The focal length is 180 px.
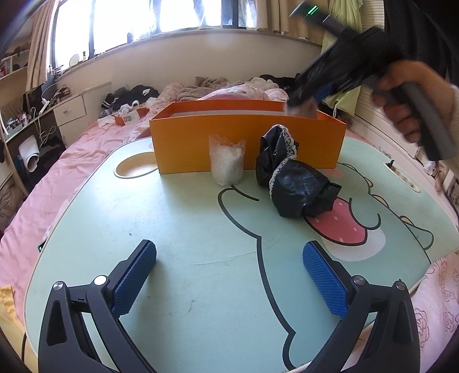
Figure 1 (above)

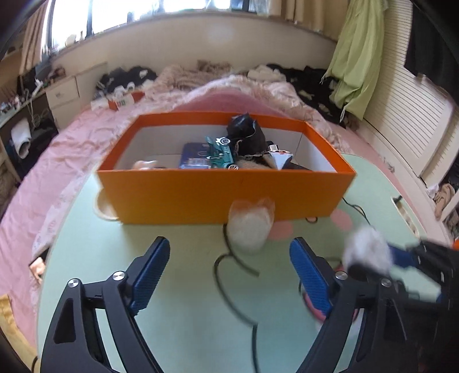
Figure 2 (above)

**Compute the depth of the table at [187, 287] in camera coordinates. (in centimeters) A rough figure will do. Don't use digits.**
twelve centimetres

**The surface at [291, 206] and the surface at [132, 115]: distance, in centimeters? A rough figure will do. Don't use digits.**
eighty-seven centimetres

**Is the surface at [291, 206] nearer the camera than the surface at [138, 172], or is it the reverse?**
the surface at [138, 172]

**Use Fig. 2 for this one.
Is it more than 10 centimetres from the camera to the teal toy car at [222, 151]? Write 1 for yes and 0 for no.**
1

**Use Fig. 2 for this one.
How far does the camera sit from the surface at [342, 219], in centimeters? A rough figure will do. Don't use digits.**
nineteen centimetres

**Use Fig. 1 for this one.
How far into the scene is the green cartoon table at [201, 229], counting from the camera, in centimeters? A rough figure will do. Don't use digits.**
fourteen centimetres

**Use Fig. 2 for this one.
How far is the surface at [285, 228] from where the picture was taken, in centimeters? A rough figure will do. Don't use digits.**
seventeen centimetres

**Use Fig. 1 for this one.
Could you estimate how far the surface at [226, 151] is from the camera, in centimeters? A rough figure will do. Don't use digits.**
seventeen centimetres

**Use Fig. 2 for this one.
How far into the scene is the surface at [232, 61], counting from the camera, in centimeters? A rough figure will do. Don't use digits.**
one hundred eight centimetres

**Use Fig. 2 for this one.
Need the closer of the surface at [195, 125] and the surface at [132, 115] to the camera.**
the surface at [195, 125]

